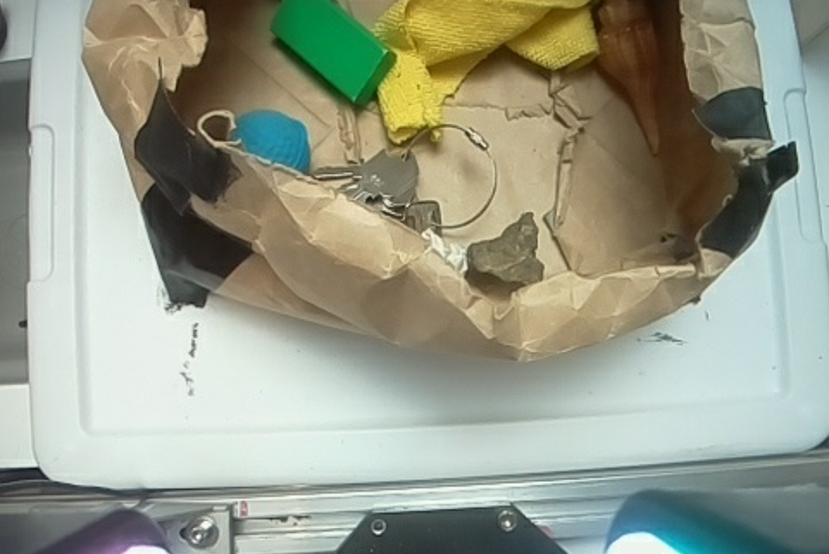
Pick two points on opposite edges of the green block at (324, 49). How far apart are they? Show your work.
True size ≈ 3.1 cm
Endpoints: (309, 67), (352, 18)
Size in the image = √((352 - 309)² + (67 - 18)²) = 65 px
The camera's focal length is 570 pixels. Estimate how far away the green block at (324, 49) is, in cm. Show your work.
Distance from the camera = focal length × true size / size in the image = 570 × 3.1 / 65 = 27.2 cm
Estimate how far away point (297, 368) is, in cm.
28.4
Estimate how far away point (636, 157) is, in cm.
27.9
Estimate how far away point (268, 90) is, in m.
0.29
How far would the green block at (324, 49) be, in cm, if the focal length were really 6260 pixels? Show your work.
Distance from the camera = focal length × true size / size in the image = 6260 × 3.1 / 65 = 298.6 cm
